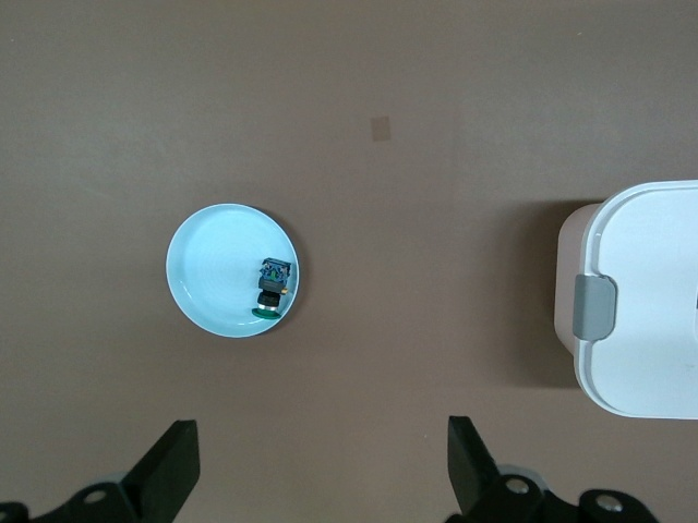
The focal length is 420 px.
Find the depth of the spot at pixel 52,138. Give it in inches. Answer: The depth at the spot at pixel 52,138 is 22.8 in.
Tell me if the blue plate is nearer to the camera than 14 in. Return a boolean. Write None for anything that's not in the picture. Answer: false
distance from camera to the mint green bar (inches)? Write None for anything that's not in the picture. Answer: None
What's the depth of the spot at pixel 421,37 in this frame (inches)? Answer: From the viewpoint of this photo, the spot at pixel 421,37 is 20.6 in away.
